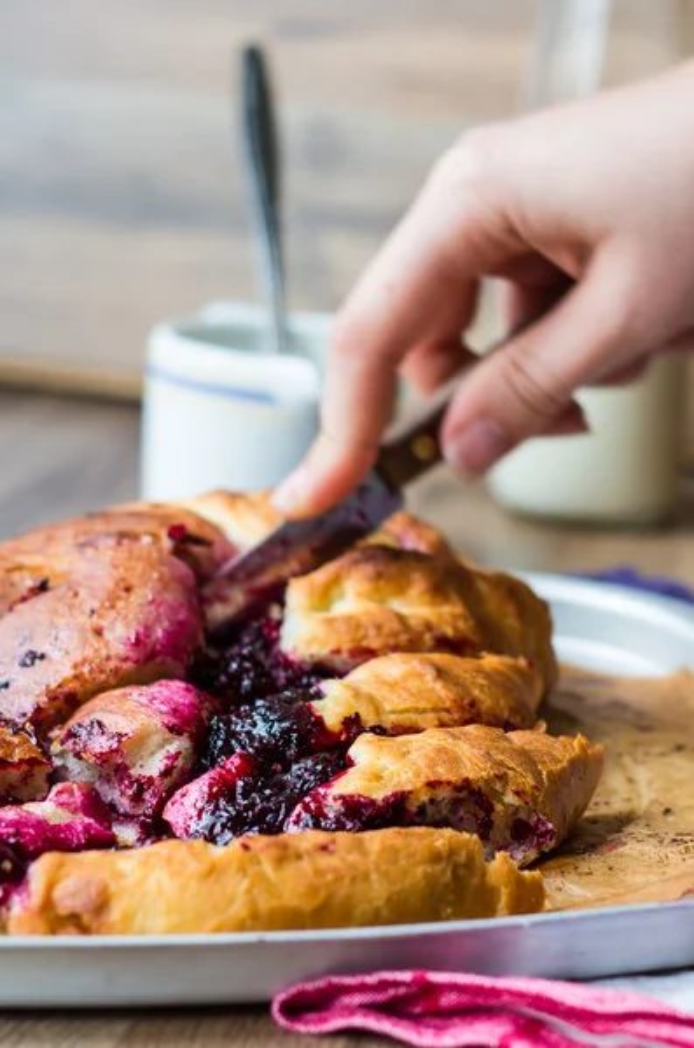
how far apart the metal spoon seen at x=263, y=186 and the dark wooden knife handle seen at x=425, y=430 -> Approx. 0.275 metres
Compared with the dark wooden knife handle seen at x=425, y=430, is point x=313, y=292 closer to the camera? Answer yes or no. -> No
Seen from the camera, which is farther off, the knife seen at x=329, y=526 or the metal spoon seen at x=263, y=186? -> The metal spoon
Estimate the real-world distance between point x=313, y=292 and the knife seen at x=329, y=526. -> Approx. 0.626 metres
